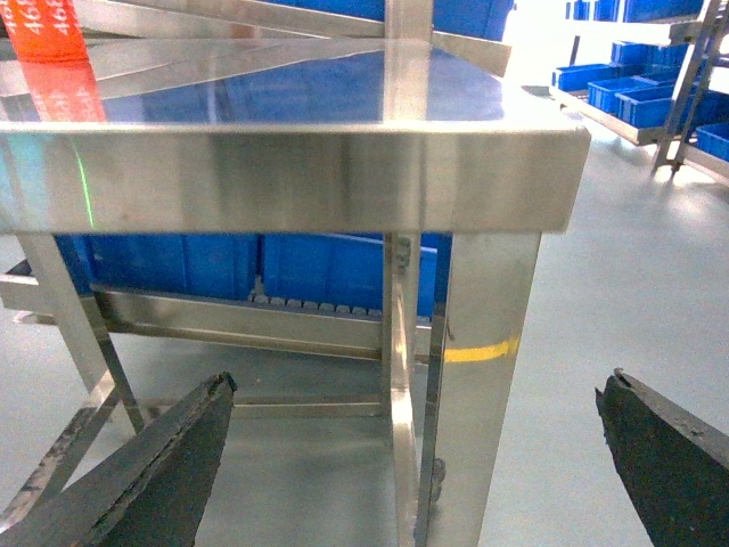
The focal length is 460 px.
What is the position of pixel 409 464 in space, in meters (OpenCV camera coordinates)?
(0.061, 0.304, 0.756)

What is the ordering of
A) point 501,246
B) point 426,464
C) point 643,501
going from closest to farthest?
point 643,501 < point 501,246 < point 426,464

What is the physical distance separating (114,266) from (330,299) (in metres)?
0.45

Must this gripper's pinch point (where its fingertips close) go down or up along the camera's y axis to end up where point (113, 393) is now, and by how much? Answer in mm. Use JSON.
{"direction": "down", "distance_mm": 190}

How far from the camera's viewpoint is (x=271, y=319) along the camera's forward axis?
3.064 ft

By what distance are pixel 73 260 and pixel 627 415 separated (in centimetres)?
87.3

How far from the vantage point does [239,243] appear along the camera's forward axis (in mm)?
898

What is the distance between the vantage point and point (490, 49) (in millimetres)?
720

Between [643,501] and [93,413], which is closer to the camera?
[643,501]

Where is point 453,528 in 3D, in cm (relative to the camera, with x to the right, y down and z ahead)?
(5.0, 15.4, 28.2)

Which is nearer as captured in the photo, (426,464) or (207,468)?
(207,468)

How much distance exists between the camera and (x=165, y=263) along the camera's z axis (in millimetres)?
916

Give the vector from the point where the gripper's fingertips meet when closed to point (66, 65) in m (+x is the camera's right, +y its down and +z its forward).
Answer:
(-0.245, -0.191, 0.246)

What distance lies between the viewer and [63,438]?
761mm

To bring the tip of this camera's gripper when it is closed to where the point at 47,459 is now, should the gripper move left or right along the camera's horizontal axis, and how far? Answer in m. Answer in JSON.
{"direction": "left", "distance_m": 0.535}

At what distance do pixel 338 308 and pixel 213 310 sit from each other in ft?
0.84

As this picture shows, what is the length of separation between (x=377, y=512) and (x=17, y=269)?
86.3cm

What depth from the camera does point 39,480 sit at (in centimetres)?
69.7

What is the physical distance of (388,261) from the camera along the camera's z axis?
822 mm

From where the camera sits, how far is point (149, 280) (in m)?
0.94

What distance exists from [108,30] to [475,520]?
0.79 metres

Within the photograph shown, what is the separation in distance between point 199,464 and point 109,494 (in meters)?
0.02

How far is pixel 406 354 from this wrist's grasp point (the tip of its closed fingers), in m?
0.76

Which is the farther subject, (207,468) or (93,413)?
(93,413)

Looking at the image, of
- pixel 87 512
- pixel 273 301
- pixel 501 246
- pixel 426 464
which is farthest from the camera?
pixel 273 301

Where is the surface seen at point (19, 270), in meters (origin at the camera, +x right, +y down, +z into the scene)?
(-0.713, -0.024, 0.909)

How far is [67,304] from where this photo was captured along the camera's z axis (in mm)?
776
